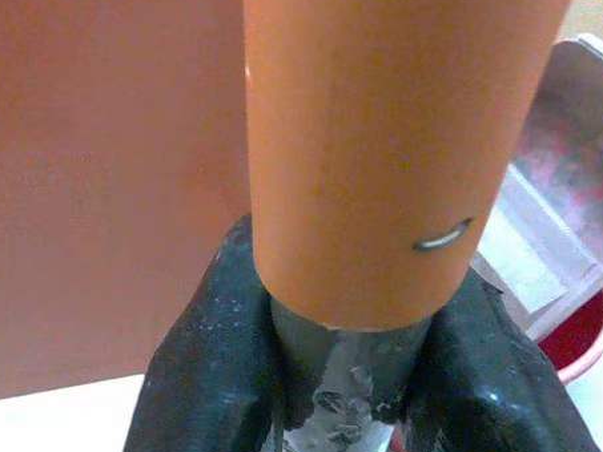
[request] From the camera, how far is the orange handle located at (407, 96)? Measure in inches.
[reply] 2.1
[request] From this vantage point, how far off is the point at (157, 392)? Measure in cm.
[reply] 6.1
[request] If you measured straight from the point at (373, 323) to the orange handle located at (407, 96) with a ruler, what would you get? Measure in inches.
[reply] 1.0
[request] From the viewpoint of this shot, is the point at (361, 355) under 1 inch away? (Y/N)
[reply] N.
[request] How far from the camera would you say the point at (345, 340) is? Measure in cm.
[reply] 6.4
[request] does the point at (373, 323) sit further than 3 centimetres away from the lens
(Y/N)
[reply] Y.
